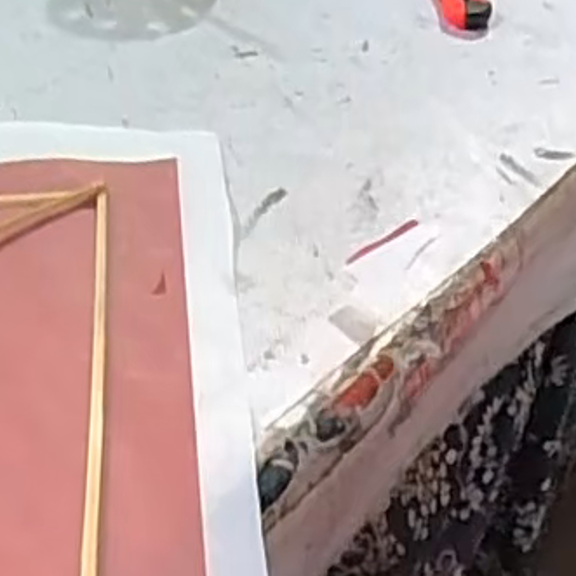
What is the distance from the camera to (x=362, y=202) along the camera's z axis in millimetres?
411

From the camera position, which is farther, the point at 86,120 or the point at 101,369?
the point at 86,120

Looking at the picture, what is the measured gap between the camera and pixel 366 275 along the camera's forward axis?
37.6 centimetres

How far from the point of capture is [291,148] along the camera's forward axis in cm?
44.2

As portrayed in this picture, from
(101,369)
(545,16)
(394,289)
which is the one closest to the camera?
(101,369)

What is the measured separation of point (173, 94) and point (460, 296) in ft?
0.594

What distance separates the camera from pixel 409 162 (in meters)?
0.433

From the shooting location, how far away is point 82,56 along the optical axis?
0.508 m

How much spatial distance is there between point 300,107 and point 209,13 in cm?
11.3

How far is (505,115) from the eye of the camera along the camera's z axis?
46.6 centimetres

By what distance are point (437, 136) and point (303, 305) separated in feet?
0.419

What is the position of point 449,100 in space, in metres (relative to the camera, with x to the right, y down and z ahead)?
(0.076, -0.088, 0.477)

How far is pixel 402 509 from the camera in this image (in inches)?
17.01

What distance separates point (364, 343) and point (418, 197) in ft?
0.295

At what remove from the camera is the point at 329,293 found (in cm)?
36.8

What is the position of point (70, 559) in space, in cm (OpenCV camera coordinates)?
(-5.8, 7.2, 27.6)

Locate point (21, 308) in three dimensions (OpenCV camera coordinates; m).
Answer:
(-0.092, 0.007, 0.353)

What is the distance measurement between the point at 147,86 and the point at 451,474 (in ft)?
0.751

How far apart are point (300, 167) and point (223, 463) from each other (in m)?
0.163

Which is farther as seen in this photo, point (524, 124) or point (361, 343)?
point (524, 124)

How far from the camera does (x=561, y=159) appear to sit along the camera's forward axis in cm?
44.5

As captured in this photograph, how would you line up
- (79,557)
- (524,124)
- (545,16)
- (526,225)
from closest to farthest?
(79,557), (526,225), (524,124), (545,16)

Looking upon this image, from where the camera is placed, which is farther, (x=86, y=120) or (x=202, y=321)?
(x=86, y=120)
